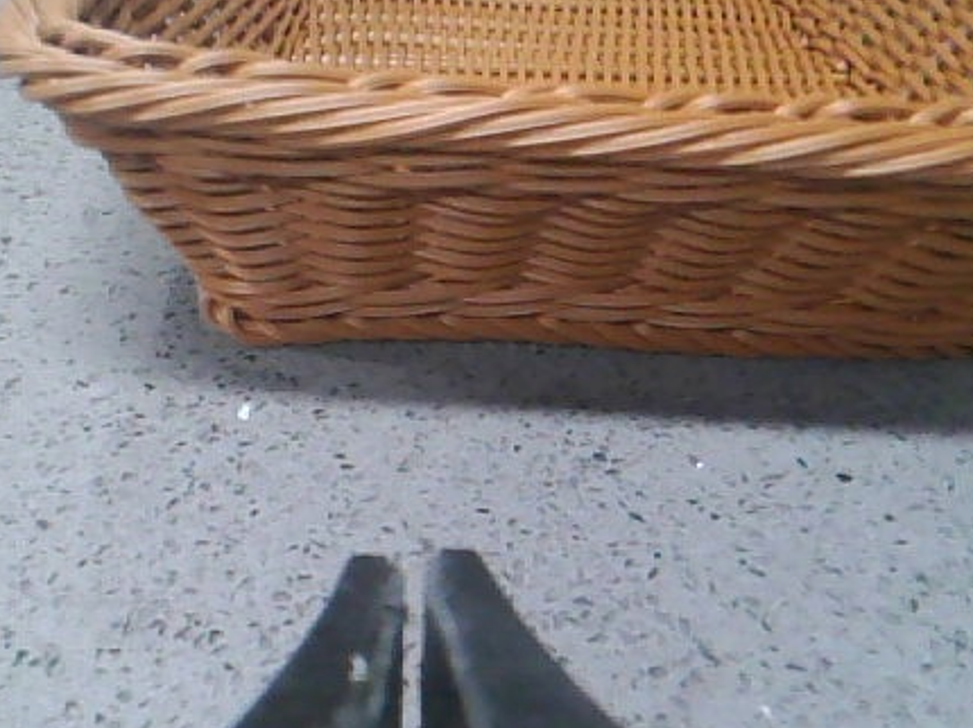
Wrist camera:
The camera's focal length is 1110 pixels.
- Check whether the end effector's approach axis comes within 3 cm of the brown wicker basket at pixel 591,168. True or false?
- False
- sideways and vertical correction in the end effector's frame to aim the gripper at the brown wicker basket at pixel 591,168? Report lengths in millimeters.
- 31 mm to the right, 38 mm up
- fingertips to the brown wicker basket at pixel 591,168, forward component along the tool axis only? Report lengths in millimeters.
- 86 mm
